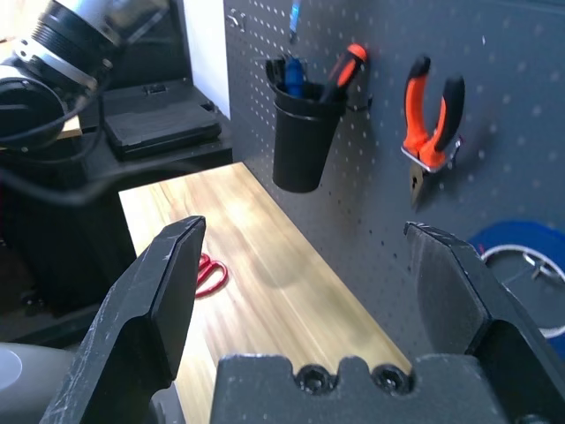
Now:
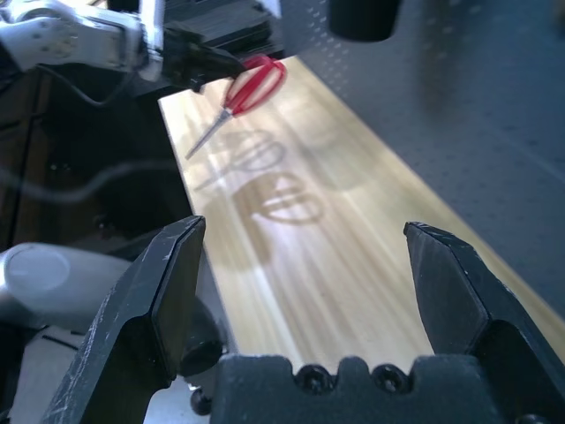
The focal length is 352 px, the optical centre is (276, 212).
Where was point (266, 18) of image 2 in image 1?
[217, 119]
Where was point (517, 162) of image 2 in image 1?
[401, 278]
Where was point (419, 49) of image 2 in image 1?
[337, 189]
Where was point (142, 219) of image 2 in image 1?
[76, 295]
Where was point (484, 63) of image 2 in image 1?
[377, 210]
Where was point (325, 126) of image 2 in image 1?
[266, 229]
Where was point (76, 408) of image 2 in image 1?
on the gripper
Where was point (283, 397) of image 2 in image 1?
on the gripper
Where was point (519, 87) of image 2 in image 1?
[398, 231]
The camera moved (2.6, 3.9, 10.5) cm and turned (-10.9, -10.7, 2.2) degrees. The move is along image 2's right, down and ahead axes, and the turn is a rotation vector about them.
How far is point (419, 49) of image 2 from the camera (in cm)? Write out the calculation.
Same point in image 1: (337, 189)
Lens distortion: small
Without the rotation = (337, 189) rotated by (10.9, 10.7, -2.2) degrees = (409, 113)
Shift in y = 113 - 49 = 64 px
Pixels from centre = 113 - 212 = -99 px
Depth = (focal length · move down - pixels from centre · move ahead) / shift = (352 · 3.9 - (-99) · 10.5) / 64 = (1372.8 - (-1039.5)) / 64 = 2412.3 / 64 = 37.7 cm
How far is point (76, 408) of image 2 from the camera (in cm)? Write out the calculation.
Same point in image 1: it moves with the camera, so can't triangulate
Estimated depth ≈ 5.9 cm
